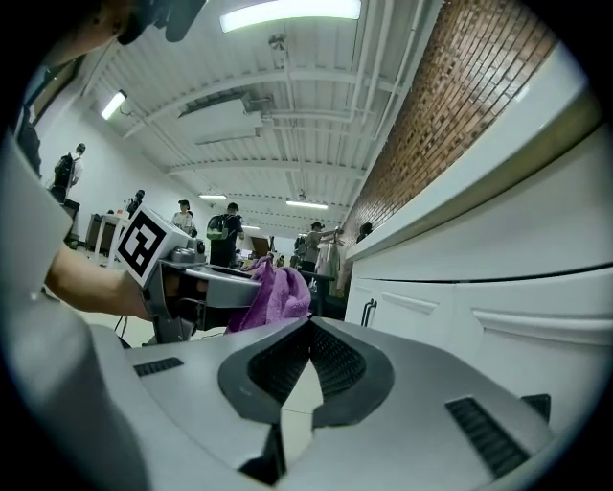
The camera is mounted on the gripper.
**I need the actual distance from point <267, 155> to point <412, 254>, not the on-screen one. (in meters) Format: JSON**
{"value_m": 3.425}

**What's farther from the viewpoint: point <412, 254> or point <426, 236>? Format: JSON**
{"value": "point <412, 254>"}

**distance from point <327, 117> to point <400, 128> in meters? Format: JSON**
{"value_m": 0.981}

